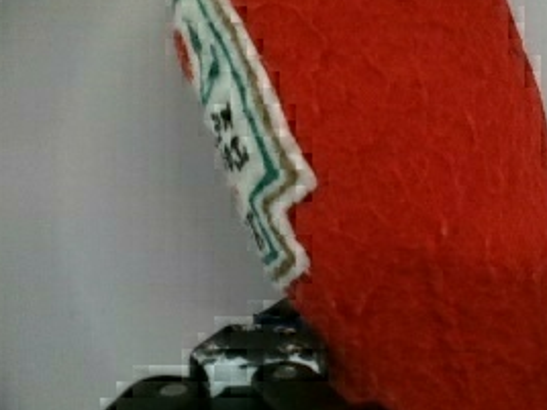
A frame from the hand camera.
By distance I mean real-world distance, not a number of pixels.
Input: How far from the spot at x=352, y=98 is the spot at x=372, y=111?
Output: 0.4 centimeters
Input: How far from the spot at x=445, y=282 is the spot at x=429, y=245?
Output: 0.8 centimeters
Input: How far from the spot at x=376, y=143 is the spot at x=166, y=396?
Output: 5.7 centimeters
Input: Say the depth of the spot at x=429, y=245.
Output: 11.6 centimeters or so.
